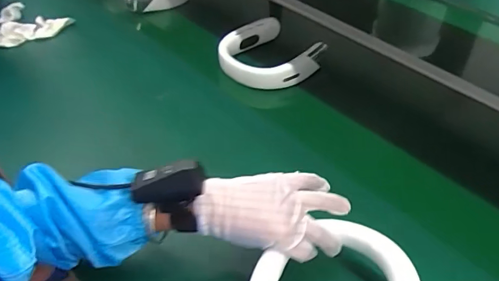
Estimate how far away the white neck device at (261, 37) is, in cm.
85.0
